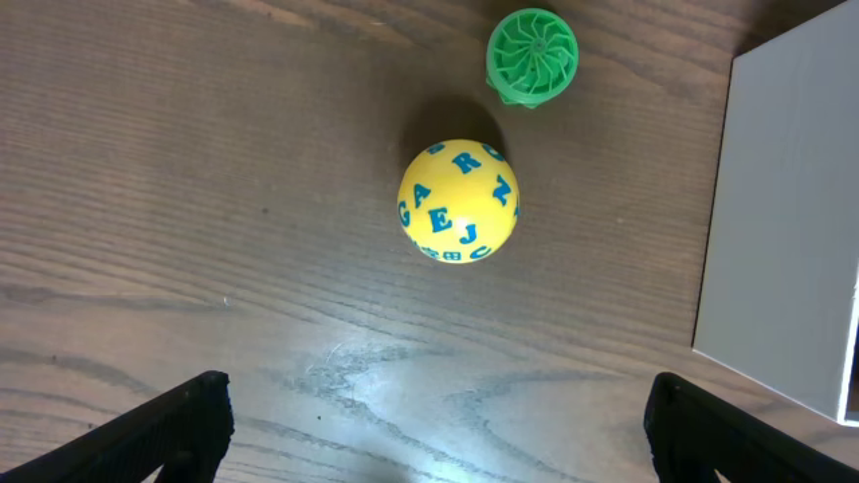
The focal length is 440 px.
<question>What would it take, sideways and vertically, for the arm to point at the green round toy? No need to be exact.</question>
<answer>right by 6 cm and up by 6 cm</answer>
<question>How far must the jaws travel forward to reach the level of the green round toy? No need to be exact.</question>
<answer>~19 cm</answer>
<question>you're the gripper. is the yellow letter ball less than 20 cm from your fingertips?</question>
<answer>yes</answer>
